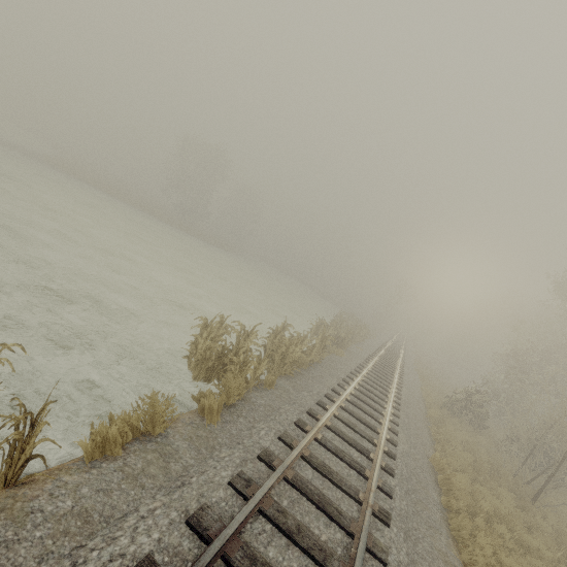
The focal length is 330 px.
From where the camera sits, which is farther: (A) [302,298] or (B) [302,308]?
(A) [302,298]

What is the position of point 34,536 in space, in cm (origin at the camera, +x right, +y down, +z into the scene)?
(-237, 242, 305)

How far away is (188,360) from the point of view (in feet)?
29.4

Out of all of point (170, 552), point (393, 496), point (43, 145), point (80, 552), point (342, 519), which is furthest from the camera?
point (43, 145)

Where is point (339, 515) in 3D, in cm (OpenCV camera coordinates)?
(92, 380, 523)

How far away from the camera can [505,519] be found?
8.85 metres

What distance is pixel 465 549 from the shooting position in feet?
22.4

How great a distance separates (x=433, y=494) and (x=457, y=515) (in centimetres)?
65

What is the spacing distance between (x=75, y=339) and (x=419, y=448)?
10.7 m

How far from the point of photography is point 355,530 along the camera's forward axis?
507cm

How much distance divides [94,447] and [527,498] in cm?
1554

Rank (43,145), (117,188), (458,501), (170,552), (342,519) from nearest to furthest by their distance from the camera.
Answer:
1. (170,552)
2. (342,519)
3. (458,501)
4. (117,188)
5. (43,145)

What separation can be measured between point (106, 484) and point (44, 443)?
177 centimetres

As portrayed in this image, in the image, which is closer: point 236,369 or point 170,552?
point 170,552

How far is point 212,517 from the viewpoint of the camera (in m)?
4.00

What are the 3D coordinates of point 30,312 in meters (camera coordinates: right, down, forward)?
(-6.11, 0.73, 7.98)

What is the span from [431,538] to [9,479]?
7164 mm

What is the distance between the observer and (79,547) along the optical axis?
314cm

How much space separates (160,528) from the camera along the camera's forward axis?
359cm

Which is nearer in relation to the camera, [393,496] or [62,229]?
[393,496]

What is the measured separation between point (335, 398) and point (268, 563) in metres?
6.89

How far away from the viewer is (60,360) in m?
6.92
